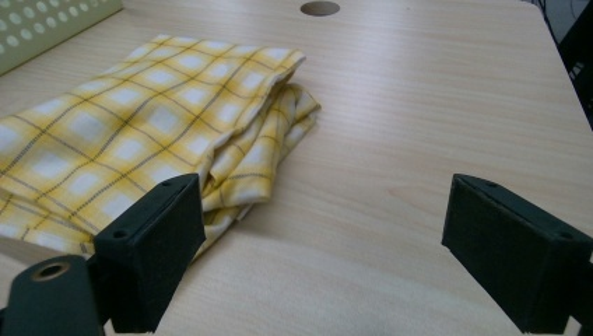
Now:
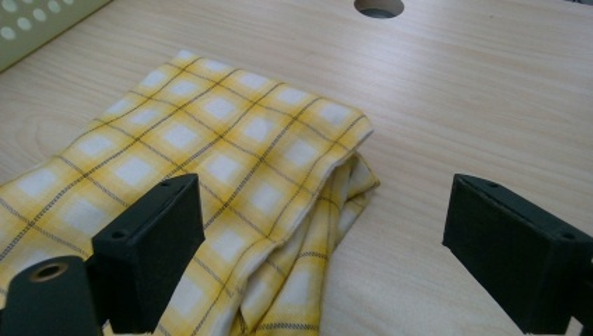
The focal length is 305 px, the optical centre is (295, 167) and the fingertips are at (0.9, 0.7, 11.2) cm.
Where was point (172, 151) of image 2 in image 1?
[154, 84]
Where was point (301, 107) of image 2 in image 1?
[253, 51]
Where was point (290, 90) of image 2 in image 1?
[245, 46]
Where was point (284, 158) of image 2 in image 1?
[241, 86]
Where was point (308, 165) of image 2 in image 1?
[258, 84]
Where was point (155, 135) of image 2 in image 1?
[141, 76]
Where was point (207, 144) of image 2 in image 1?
[181, 82]
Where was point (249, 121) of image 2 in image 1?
[214, 67]
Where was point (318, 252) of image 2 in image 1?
[269, 135]
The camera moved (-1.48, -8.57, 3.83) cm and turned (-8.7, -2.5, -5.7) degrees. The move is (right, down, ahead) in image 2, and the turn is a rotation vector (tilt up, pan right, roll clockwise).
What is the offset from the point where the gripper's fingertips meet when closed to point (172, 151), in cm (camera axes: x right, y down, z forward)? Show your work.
In image 1: (154, 84)
Lens distortion: small
Without the rotation = (154, 84) rotated by (8.7, 2.5, 5.7) degrees = (174, 20)
Disparity in y = 20 - 151 = -131 px
Pixels from centre = 20 - 167 = -147 px
Depth = (focal length * move down - pixels from centre * move ahead) / disparity = (305 * (-8.57) - (-147) * 3.83) / (-131) = (-2613.85 - (-563.01)) / (-131) = -2050.84 / (-131) = 15.7 cm
Right of the camera = (x - centre x) * depth / focal length = (172 - 295) * 15.7 / 305 = -6.3 cm
Down from the camera = (y - centre y) * depth / focal length = (151 - 167) * 15.7 / 305 = -0.8 cm
Offset = (right, down, depth) - fingertips = (-6.3, -0.8, 15.7) - (0.9, 0.7, 11.2) = (-7.2, -1.5, 4.5) cm
Is that point where the fingertips would close? no
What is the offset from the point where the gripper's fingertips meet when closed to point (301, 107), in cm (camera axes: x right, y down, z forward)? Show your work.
In image 1: (253, 51)
Lens distortion: small
Without the rotation = (253, 51) rotated by (8.7, 2.5, 5.7) degrees = (279, -8)
Disparity in y = -8 - 107 = -115 px
Pixels from centre = -8 - 167 = -175 px
Depth = (focal length * move down - pixels from centre * move ahead) / disparity = (305 * (-8.57) - (-175) * 3.83) / (-115) = (-2613.85 - (-670.25)) / (-115) = -1943.6 / (-115) = 16.9 cm
Right of the camera = (x - centre x) * depth / focal length = (301 - 295) * 16.9 / 305 = 0.3 cm
Down from the camera = (y - centre y) * depth / focal length = (107 - 167) * 16.9 / 305 = -3.3 cm
Offset = (right, down, depth) - fingertips = (0.3, -3.3, 16.9) - (0.9, 0.7, 11.2) = (-0.6, -4.0, 5.7) cm
Is that point where the fingertips would close? no
